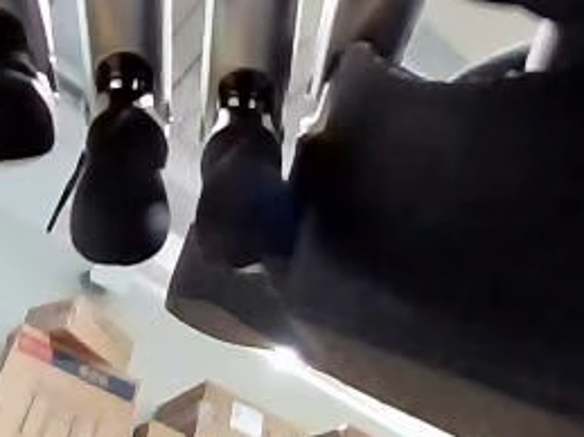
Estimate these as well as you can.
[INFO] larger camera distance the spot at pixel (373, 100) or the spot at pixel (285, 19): the spot at pixel (285, 19)
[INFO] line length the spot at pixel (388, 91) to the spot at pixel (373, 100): 0.1 inches
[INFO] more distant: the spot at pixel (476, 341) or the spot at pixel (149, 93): the spot at pixel (149, 93)
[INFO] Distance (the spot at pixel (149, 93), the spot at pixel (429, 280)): 3.1 inches
